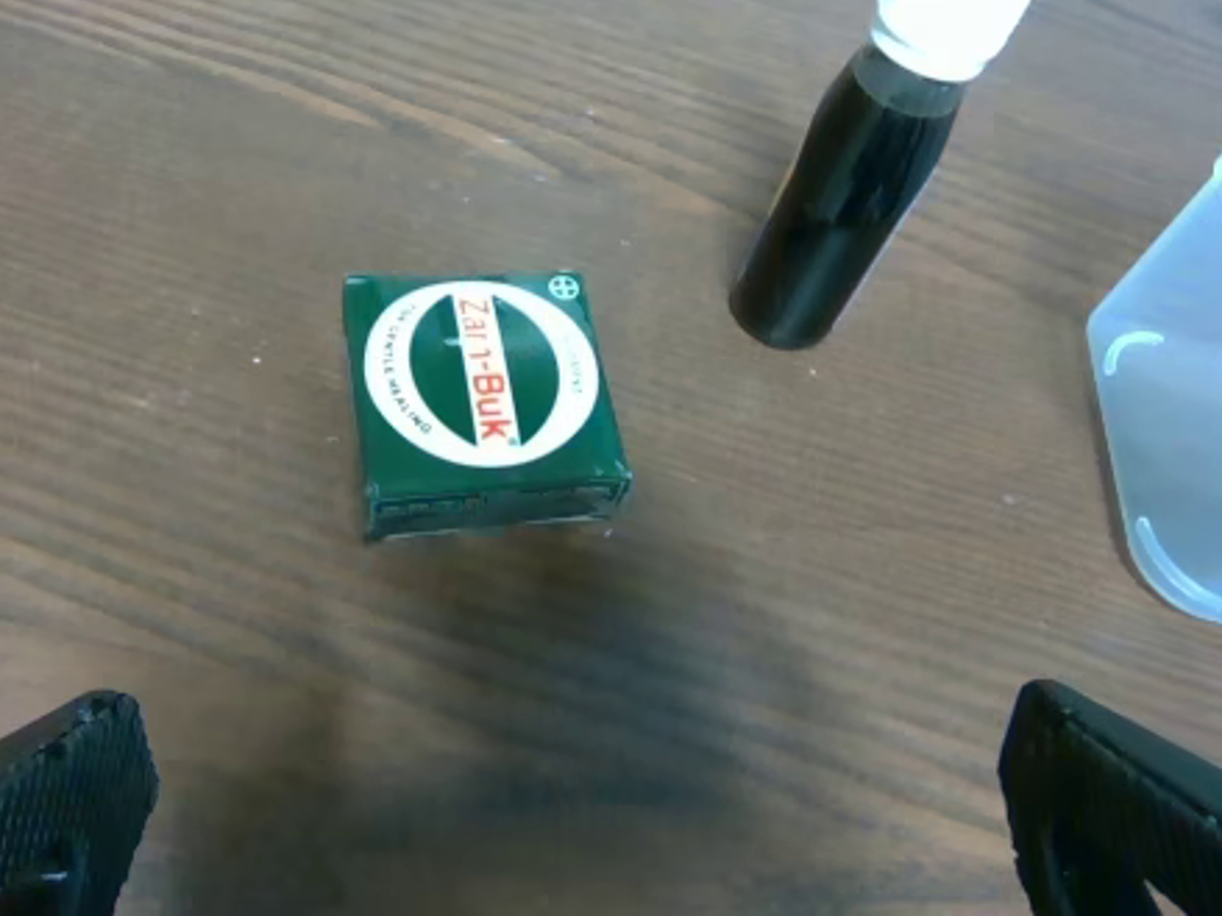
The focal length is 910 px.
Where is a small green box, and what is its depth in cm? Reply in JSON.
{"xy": [488, 438], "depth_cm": 20.6}
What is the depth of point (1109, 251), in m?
0.327
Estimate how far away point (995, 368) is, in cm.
28.4
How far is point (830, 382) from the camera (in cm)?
26.9
